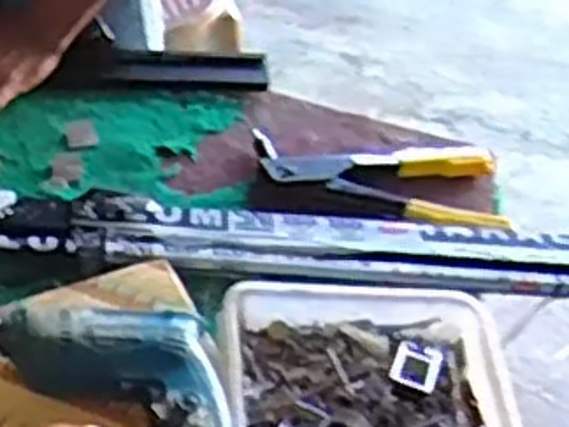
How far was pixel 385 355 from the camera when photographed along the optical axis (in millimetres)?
907

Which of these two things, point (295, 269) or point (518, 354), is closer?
point (295, 269)

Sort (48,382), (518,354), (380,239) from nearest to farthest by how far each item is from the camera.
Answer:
1. (48,382)
2. (380,239)
3. (518,354)

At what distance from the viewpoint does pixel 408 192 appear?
3.555 feet

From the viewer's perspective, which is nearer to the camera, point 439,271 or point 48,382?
point 48,382

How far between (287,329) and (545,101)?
1.752m

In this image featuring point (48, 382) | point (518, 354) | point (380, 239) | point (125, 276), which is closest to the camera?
point (48, 382)

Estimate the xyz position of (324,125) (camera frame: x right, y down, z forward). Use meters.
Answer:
(0.042, -0.096, 1.158)

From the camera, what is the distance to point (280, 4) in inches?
96.82

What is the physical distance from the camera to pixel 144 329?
2.695ft

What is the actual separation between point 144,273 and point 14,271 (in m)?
0.117

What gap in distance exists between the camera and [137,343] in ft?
2.638

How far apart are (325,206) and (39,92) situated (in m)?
0.336

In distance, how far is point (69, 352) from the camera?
31.33 inches

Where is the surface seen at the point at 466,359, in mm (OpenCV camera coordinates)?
(150, 122, 921)

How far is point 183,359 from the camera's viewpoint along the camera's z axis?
809 mm

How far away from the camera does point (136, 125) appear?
3.606 ft

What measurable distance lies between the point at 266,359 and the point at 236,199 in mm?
200

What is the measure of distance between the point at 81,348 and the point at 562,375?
1.300 meters

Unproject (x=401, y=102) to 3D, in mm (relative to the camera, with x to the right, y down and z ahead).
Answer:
(256, -248, 2391)

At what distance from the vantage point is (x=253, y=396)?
2.866 ft

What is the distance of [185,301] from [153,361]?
0.118 m

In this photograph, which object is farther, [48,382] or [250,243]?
[250,243]
